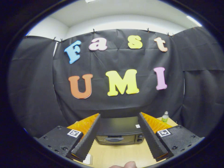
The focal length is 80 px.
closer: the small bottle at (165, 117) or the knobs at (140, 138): knobs
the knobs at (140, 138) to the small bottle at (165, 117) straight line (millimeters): 359
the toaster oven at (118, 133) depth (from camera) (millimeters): 377
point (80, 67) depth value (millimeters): 858
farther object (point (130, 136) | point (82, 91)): point (82, 91)
